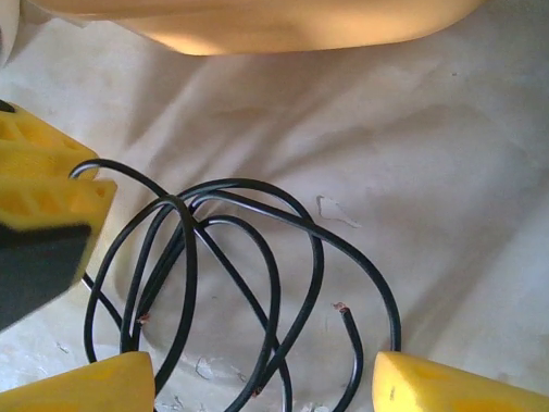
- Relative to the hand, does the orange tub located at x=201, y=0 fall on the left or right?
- The answer is left.
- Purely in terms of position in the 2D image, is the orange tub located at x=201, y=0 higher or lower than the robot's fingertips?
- The orange tub located at x=201, y=0 is higher in the 2D image.
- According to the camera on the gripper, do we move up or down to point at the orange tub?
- I'd say up.
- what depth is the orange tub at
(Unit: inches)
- Roughly 3.7 inches.
